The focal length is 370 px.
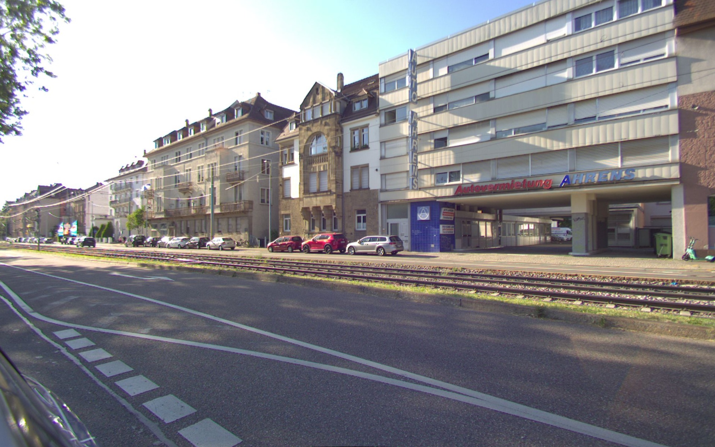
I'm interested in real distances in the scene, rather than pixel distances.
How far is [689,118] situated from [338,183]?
80.3 ft

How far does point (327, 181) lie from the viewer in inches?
1394

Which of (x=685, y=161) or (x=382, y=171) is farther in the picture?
(x=382, y=171)

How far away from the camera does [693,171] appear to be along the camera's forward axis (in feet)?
62.6

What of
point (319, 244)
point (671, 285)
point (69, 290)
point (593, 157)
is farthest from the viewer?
point (319, 244)

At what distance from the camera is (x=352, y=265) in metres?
17.7

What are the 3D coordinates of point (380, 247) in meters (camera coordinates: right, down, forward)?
(2.06, 1.78, 26.62)

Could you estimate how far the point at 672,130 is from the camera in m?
19.6

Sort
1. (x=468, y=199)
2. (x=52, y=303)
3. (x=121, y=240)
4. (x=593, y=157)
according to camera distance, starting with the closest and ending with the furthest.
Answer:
(x=52, y=303)
(x=593, y=157)
(x=468, y=199)
(x=121, y=240)

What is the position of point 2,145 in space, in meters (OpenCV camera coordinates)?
(-24.85, -5.32, 26.40)

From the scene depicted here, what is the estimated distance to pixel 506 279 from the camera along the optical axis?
11600mm

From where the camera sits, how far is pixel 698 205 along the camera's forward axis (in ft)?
62.2

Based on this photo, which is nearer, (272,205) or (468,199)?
(468,199)

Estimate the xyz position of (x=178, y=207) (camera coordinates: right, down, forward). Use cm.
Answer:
(-2757, -230, 5893)

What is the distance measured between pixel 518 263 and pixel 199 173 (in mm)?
47348

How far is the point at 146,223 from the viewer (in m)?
70.5

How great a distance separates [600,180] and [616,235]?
18.8m

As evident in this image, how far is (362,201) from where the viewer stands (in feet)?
110

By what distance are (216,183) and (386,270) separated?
38.6 meters

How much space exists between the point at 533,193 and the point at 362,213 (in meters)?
17.5

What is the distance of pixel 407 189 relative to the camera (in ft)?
99.4

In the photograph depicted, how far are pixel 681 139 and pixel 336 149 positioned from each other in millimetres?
24366
